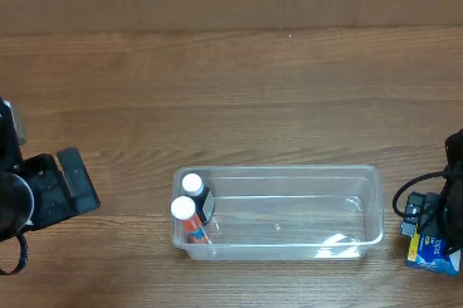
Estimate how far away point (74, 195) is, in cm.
58.6
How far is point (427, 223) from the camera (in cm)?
84.3
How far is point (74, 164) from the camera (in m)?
0.59
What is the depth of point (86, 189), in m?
0.58
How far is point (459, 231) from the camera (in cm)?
79.8
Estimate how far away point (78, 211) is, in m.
0.59
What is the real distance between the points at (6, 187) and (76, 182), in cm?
9.3
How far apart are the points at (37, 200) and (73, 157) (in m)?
0.06
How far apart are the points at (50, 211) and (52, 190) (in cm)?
2.1
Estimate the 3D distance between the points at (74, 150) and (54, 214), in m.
0.07
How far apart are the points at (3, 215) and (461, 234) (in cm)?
59.4
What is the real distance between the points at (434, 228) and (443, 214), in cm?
3.3
